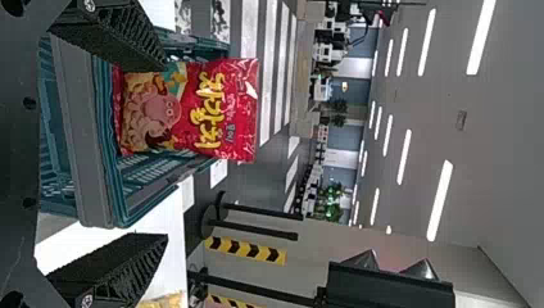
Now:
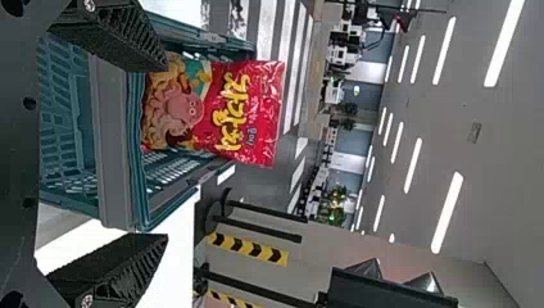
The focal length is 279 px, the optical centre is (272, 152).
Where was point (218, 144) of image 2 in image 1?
[198, 142]
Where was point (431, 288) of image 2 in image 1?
[427, 274]
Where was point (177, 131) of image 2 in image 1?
[156, 132]
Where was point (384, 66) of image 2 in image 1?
[370, 60]
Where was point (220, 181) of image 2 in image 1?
[213, 185]
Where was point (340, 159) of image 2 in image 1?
[333, 156]
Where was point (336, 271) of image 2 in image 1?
[333, 265]
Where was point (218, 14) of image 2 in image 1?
[200, 19]
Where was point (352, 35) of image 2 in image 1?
[336, 32]
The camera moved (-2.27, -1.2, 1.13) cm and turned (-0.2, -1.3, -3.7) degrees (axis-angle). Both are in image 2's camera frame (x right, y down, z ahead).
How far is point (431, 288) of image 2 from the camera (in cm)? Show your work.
Same point in image 1: (427, 274)
Lens distortion: small
With the camera's turn undone = (427, 274) rotated by (0.2, 1.3, 3.7) degrees = (427, 284)
Parallax in x = 427 - 431 = -4 px, too small to triangulate
Depth ~ 169.5 cm
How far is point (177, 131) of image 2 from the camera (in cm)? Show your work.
Same point in image 1: (156, 132)
Lens distortion: small
With the camera's turn undone = (156, 132) rotated by (0.2, 1.3, 3.7) degrees = (165, 124)
Parallax in x = 165 - 177 = -12 px
Pixels from centre = 165 - 272 = -107 px
Depth = (focal length * move right - pixels from centre * move ahead) / parallax = (279 * (-2.27) - (-107) * 1.13) / (-12) = (-633.33 - (-120.91)) / (-12) = -512.42 / (-12) = 42.7 cm
